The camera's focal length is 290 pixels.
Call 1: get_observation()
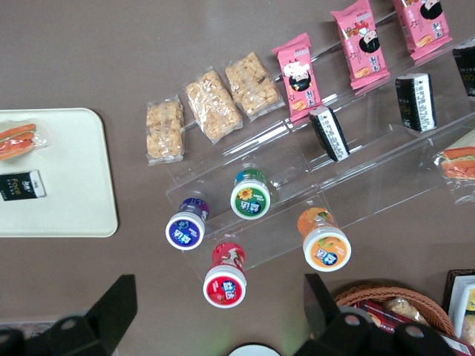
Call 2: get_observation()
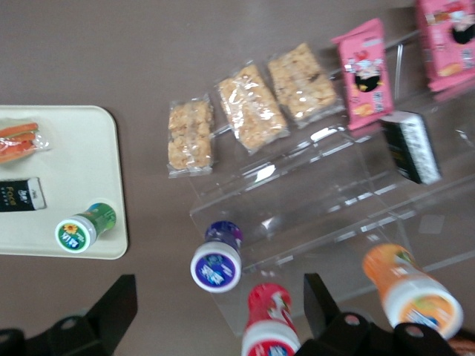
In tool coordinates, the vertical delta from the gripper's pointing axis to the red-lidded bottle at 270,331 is 100 mm down.
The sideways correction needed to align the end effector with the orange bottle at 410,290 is 152 mm to the right.
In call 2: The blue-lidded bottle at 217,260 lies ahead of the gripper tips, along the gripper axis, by 148 mm.
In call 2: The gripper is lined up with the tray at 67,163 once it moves 285 mm to the left and 37 mm up.
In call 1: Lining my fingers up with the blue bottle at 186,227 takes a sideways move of 69 mm to the left.
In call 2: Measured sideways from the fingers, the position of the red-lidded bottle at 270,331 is 36 mm to the right.
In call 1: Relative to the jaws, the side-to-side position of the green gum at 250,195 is 22 mm to the right.
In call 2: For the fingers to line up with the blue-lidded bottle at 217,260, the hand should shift 17 mm to the left.
